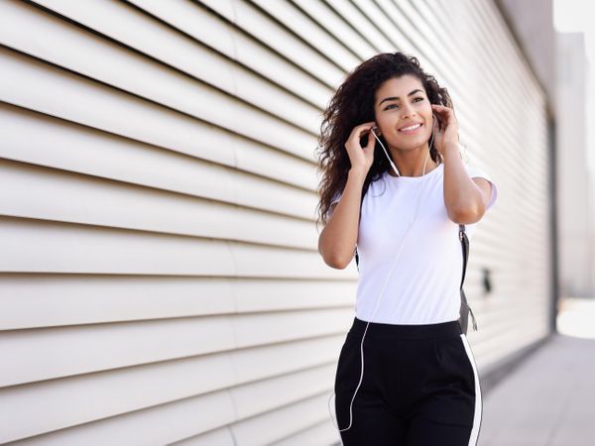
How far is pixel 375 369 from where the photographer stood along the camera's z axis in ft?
7.44

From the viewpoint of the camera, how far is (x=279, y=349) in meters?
3.70

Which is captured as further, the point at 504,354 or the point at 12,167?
the point at 504,354

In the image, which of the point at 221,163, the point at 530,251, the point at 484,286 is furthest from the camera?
the point at 530,251

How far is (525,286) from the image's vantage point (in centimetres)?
1249

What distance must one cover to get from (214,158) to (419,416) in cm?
131

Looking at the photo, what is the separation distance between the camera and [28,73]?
6.78 ft

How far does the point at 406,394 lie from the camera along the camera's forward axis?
2.24 meters

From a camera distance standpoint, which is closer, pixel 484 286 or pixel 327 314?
pixel 327 314

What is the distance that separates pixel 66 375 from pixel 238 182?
130 cm

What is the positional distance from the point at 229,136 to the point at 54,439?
1.45 meters

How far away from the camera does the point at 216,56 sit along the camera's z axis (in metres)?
3.11

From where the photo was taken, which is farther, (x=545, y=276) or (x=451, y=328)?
(x=545, y=276)

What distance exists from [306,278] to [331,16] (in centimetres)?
139

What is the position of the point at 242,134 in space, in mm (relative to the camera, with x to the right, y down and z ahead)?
(-224, -361, 3318)

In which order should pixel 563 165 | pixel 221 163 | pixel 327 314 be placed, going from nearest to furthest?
pixel 221 163 → pixel 327 314 → pixel 563 165

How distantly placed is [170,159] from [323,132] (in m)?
0.59

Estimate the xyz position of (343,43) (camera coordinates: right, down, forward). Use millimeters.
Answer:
(255, -994, 4499)

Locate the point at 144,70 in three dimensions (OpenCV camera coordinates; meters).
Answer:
(-0.49, -0.49, 2.62)

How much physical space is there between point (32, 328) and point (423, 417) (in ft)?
3.48

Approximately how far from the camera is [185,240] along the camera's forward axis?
2885 mm

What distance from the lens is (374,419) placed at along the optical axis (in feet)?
7.41

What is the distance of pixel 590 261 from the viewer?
37013 millimetres
